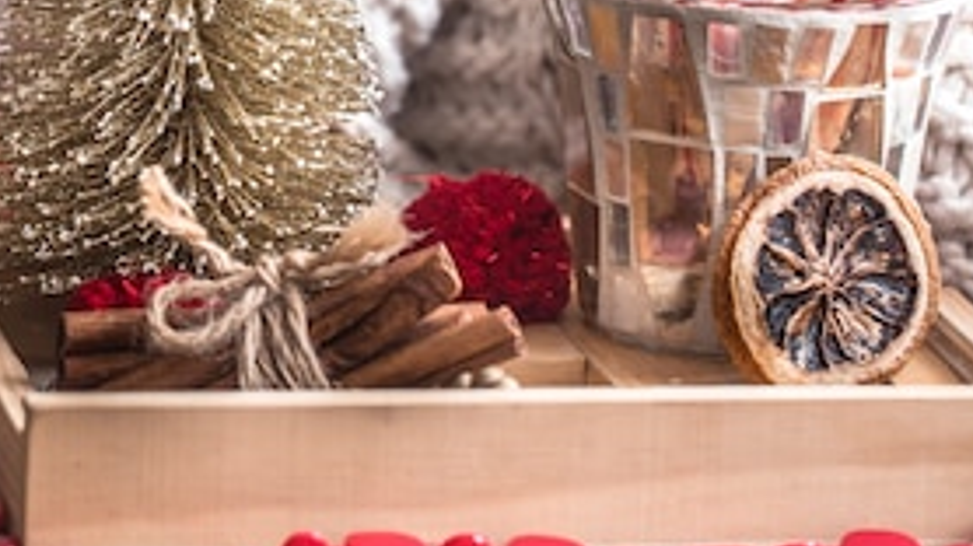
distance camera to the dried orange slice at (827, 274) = 92.6 centimeters
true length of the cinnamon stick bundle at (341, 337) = 9.9 centimeters
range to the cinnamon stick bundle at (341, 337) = 92.1 centimeters
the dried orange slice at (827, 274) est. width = 5.4 centimeters
